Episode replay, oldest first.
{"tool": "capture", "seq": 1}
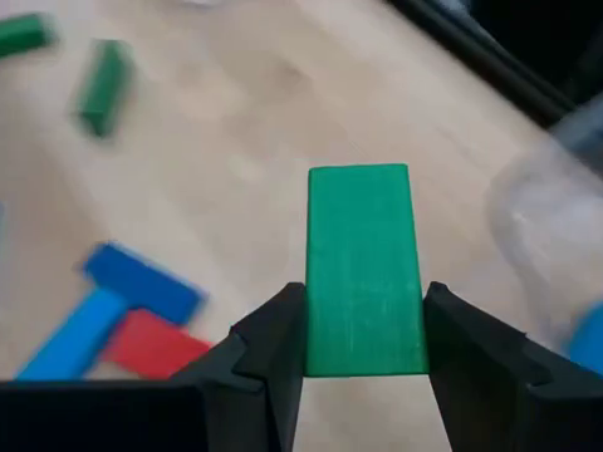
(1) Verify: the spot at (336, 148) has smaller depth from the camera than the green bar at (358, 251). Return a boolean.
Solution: false
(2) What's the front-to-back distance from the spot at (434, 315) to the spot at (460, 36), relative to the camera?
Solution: 9.2 inches
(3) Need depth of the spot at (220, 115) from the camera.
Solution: 12.5 inches
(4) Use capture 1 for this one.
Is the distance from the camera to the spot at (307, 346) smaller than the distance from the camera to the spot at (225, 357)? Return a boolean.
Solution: false
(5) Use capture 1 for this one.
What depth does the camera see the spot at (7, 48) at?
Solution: 13.7 inches
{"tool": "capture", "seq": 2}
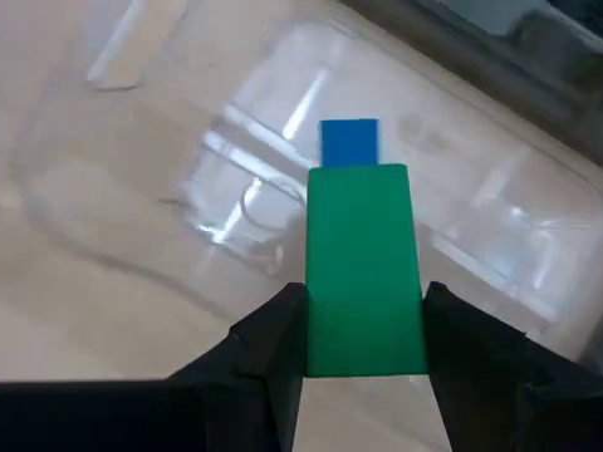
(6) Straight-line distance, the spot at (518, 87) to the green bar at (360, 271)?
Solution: 7.4 inches
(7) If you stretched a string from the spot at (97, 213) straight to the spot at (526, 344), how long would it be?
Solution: 9.3 inches
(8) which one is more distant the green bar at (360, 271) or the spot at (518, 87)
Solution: the spot at (518, 87)
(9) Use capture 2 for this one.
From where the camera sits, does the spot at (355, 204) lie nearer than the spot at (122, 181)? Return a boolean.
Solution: true
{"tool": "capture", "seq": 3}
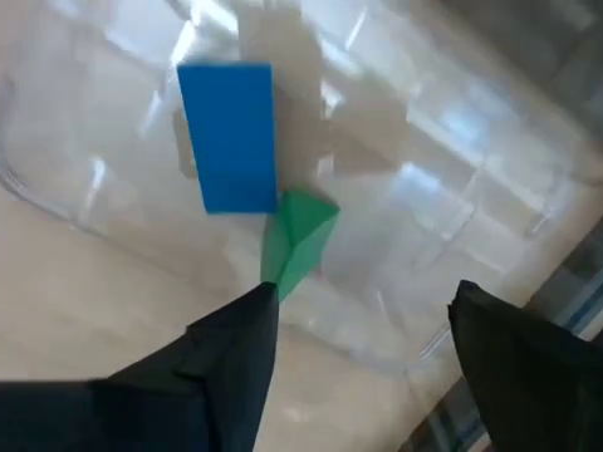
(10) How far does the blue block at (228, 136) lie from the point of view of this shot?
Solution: 5.9 inches
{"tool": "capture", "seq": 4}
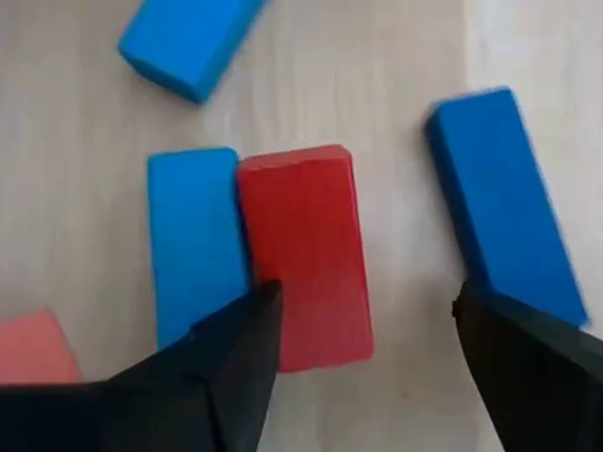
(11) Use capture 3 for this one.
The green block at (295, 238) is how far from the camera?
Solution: 6.1 inches
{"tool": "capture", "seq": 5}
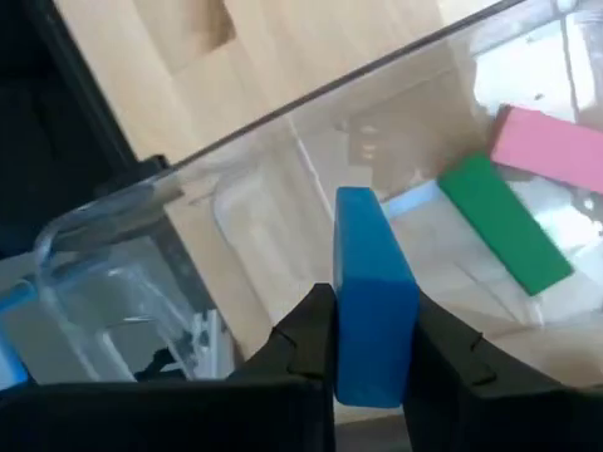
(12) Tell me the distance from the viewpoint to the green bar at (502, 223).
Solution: 7.2 inches
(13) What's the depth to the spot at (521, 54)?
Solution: 6.9 inches
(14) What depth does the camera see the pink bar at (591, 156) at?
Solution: 6.5 inches
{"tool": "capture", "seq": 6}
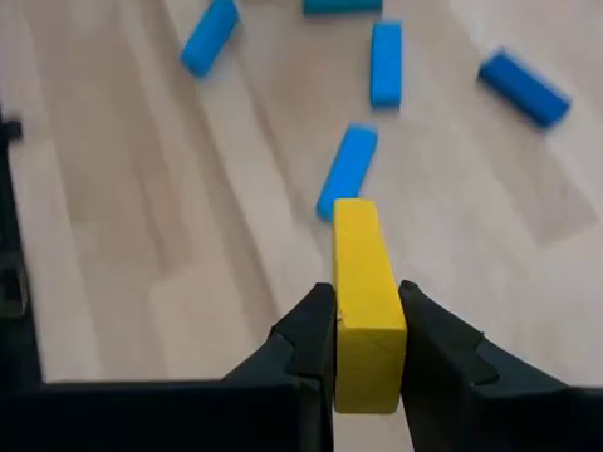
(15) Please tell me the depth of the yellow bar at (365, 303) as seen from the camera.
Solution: 3.4 inches
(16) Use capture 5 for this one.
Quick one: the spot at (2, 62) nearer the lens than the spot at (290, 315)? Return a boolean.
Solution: false
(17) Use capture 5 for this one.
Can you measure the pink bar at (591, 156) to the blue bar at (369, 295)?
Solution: 5.8 inches
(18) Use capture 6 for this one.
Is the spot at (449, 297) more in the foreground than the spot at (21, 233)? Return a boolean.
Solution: true
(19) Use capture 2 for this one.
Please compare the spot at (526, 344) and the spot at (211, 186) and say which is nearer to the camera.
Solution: the spot at (526, 344)
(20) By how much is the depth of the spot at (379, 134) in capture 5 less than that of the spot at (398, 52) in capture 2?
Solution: 1.2 inches
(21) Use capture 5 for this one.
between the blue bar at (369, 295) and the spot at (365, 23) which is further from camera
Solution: the spot at (365, 23)
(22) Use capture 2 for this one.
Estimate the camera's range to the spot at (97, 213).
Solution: 9.6 inches
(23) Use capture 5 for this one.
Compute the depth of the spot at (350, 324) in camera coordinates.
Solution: 3.1 inches
